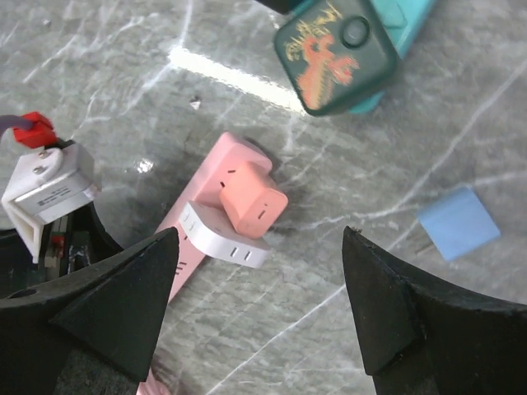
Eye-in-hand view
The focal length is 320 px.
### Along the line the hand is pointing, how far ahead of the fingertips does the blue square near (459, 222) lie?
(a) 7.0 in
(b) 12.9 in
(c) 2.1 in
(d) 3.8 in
c

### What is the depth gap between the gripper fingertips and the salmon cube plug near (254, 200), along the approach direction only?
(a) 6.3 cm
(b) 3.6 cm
a

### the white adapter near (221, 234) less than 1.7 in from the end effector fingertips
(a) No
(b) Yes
a

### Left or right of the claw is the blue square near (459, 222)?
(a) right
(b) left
a

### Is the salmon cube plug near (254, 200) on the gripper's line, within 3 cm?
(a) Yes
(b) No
b

